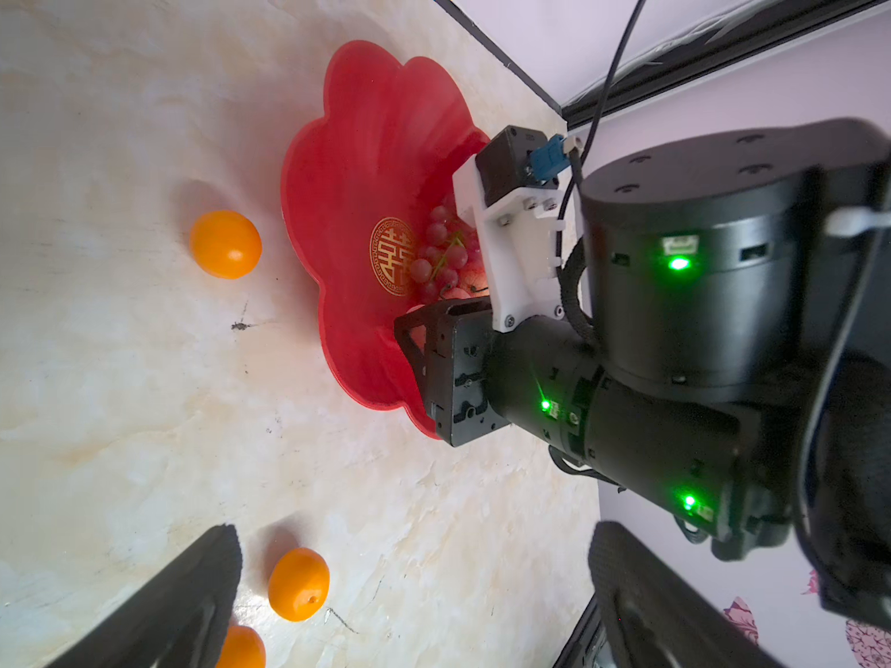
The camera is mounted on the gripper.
1. If we only count the gripper's forward direction, how far is the red flower-shaped fruit bowl at column 373, row 161 from the fingertips (centimetres)? A rough figure will do. Spell it out.
Twenty-six centimetres.
2. In the wrist view, how should the gripper be shifted to sit in line with the red flower-shaped fruit bowl at column 373, row 161 (centimetres)? A rough figure will do. Spell it out.
Two centimetres to the left, six centimetres up.
